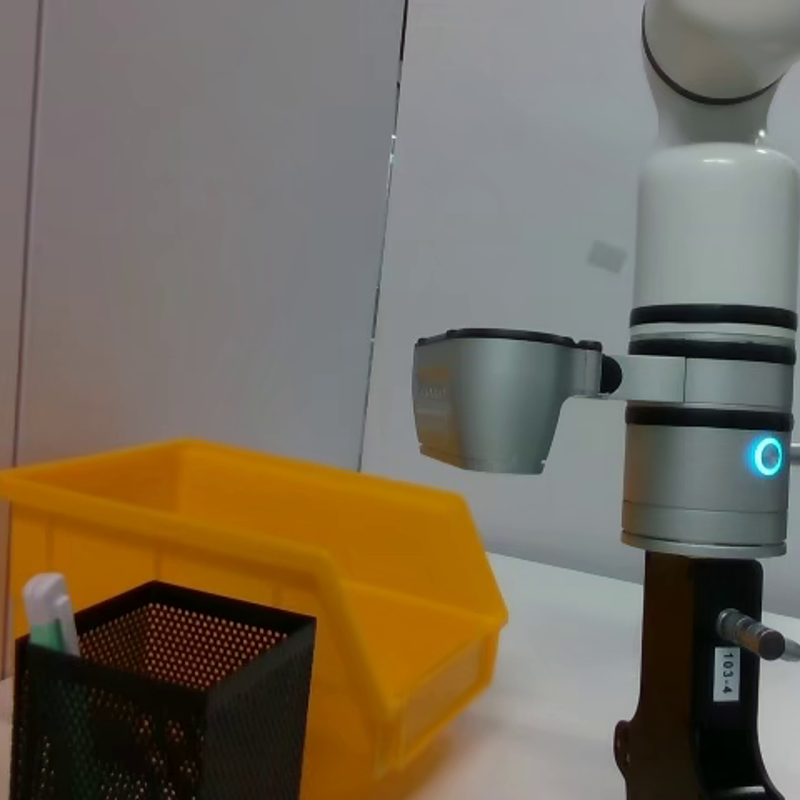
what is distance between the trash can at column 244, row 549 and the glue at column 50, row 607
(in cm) 10.6
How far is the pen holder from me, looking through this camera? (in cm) 31.2
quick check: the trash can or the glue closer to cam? glue
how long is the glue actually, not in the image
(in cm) 2.6
